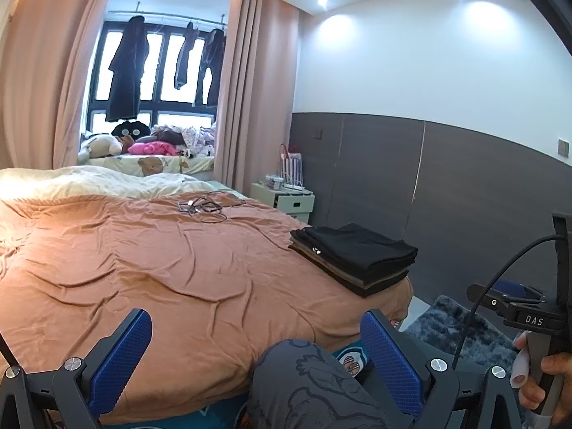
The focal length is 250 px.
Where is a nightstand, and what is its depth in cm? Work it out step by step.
Pixel: (296, 204)
Opposite edges: (257, 183), (312, 209)
Span in the image = √((312 − 257)² + (209 − 183)²) = 61 px
Real span ≈ 53.1 cm
Depth = focal length × real span ÷ span in the image = 250 × 53.1 ÷ 61 = 217.6 cm
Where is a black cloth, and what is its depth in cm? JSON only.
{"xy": [361, 252], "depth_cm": 68.7}
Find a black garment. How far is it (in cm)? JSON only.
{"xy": [130, 57], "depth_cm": 163.4}
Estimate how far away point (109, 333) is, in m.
0.40
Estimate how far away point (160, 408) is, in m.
0.33
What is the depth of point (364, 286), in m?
0.61
